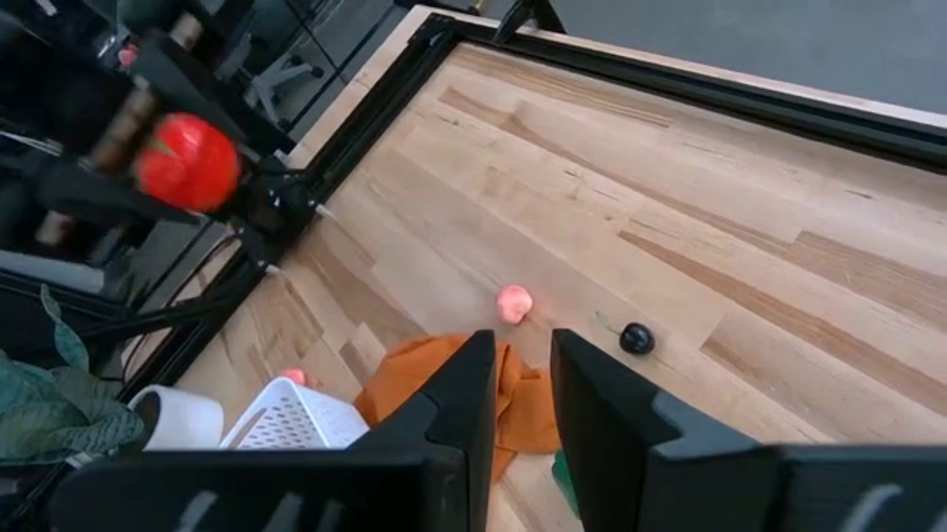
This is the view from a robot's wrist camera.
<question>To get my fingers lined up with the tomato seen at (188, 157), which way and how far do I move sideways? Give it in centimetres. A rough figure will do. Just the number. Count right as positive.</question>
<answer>-18</answer>
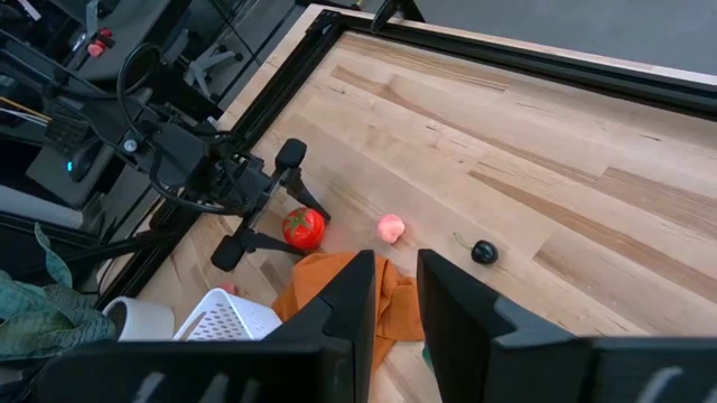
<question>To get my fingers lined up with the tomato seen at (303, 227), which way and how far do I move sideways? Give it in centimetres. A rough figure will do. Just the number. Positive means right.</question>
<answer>-9</answer>
